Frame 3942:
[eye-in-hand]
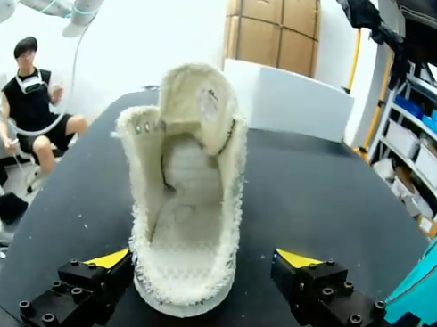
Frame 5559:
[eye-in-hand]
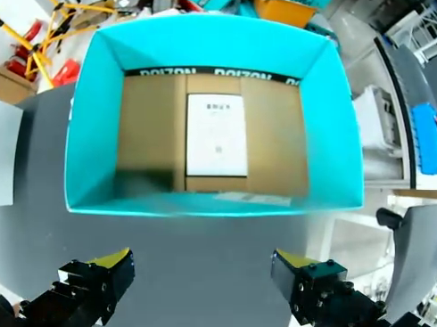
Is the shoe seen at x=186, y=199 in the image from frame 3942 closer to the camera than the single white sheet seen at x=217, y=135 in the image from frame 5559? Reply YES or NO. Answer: YES.
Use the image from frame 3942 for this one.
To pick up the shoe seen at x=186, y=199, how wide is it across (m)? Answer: 0.078
